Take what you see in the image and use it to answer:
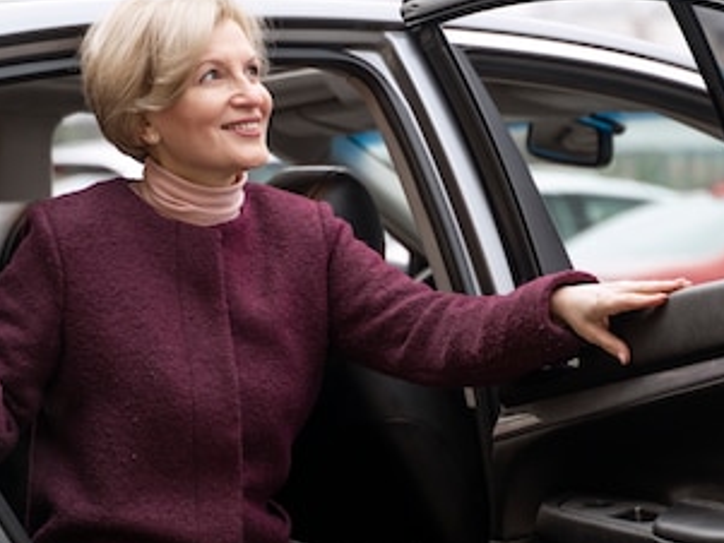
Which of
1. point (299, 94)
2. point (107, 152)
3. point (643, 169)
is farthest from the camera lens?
point (643, 169)

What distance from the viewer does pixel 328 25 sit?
3.16m

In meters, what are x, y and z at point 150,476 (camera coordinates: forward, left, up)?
(2.79, 0.25, -0.25)

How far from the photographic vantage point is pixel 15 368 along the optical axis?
2.78 meters

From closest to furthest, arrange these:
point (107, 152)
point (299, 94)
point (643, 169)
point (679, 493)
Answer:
point (679, 493) < point (299, 94) < point (107, 152) < point (643, 169)

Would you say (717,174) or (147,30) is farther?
(717,174)

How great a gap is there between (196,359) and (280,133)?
1.16m

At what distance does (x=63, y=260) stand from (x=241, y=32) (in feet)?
1.18

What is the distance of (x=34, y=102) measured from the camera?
4100 millimetres

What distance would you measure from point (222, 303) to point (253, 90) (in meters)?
0.27

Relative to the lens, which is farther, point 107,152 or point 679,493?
point 107,152

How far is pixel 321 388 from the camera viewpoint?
3.23 meters

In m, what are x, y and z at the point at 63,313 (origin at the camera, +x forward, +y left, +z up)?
(2.83, 0.36, -0.05)

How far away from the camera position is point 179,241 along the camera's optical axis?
9.39 ft

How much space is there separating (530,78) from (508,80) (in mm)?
33

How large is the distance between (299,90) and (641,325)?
1.08 m

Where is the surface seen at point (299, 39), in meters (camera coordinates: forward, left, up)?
(3.15, 0.08, 0.31)

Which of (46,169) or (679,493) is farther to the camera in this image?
(46,169)

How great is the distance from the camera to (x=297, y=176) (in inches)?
130

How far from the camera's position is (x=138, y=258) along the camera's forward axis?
112 inches

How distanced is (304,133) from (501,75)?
0.63 m

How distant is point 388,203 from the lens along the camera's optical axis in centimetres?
402

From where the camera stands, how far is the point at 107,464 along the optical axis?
9.18ft
